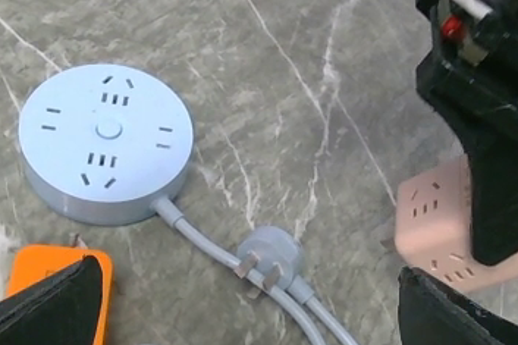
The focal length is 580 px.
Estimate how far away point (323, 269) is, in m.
0.363
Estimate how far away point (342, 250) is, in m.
0.373
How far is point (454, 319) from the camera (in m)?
0.107
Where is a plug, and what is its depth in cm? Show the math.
Position in the image: (435, 198)
Edge pixels: (411, 178), (493, 286)
Apparent size = √((493 - 411)² + (286 - 178)²) = 136 px
Physical size ≈ 7.4 cm
Distance = focal length × physical size / apparent size = 580 × 7.4 / 136 = 31.6 cm
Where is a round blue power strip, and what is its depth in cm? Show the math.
Position in the image: (104, 131)
Edge pixels: (19, 145), (192, 145)
Apparent size = 192 - 19 = 173 px
Physical size ≈ 9.7 cm
Distance = focal length × physical size / apparent size = 580 × 9.7 / 173 = 32.5 cm
